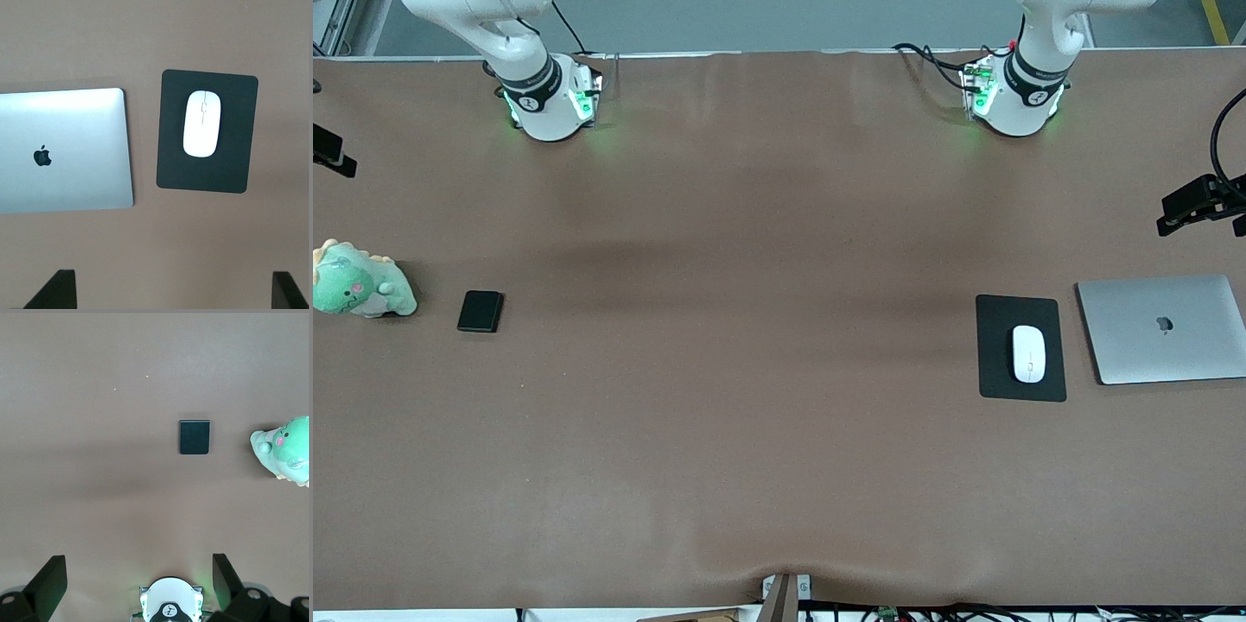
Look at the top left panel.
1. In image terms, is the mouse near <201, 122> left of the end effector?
nope
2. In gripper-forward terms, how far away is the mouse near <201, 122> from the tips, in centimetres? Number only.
41
